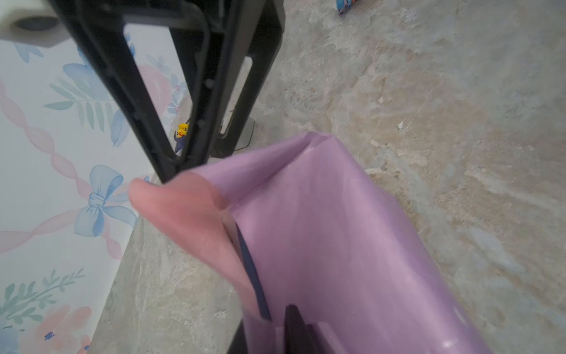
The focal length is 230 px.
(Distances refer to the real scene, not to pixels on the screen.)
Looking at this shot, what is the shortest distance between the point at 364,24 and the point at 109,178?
572mm

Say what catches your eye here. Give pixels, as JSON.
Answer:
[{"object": "yellow duck toy", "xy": [182, 131]}]

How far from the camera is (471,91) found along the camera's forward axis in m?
0.229

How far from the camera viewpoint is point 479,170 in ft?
0.654

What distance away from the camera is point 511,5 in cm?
24.1

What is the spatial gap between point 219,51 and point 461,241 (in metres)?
0.215

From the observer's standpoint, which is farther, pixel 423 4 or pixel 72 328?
pixel 72 328

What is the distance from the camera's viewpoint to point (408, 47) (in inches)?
11.29

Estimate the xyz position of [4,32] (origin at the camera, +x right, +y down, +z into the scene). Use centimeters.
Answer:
(-12.9, -6.3, 10.3)

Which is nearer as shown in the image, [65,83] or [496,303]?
[496,303]

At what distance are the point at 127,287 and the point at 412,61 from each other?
56.8 cm

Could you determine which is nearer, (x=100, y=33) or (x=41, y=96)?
(x=100, y=33)

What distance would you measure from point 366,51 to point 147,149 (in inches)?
12.65

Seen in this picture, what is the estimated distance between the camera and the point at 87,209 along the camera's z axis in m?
0.461

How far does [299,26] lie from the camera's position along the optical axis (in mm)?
442

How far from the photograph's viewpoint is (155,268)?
1.294 feet

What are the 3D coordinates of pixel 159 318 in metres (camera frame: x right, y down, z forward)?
(-0.191, 0.204, 0.339)

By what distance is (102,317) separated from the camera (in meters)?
0.425
